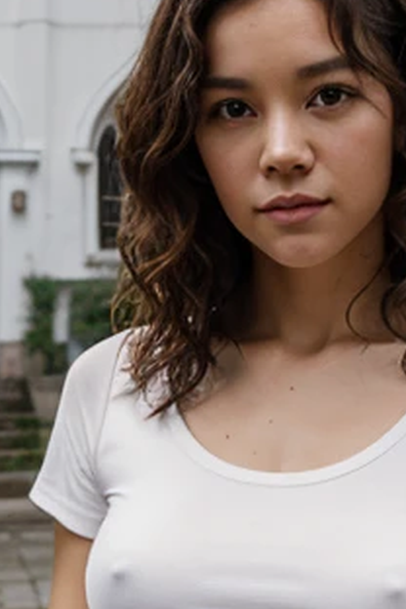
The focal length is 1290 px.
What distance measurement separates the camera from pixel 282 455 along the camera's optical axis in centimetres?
141

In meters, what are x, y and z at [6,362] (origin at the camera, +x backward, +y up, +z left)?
(-13.91, -0.62, 2.12)

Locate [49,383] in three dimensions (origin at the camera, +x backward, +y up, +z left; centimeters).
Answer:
(-1314, -80, 156)

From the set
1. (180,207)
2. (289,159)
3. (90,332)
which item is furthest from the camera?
(90,332)

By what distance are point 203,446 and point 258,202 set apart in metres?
0.28

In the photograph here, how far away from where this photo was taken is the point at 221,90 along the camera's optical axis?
148 cm

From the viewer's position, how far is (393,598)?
1263 millimetres

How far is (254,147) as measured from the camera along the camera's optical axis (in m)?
1.45

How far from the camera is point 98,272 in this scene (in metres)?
14.3

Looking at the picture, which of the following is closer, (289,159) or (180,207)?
(289,159)

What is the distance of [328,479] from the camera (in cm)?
135

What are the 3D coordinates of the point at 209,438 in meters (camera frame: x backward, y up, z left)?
(-1.47, -0.15, -0.01)

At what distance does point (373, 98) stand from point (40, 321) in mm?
12318

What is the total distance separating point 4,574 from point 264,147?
308 inches

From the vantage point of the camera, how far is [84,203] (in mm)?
14231

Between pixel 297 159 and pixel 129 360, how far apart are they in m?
0.36

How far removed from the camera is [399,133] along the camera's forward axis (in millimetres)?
1522

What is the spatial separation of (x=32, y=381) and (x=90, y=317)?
3.06 ft

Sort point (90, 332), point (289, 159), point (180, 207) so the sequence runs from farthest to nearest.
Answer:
point (90, 332)
point (180, 207)
point (289, 159)

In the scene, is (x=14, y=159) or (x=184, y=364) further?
(x=14, y=159)

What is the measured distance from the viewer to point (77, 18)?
14.3 m

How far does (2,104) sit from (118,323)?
12480 millimetres
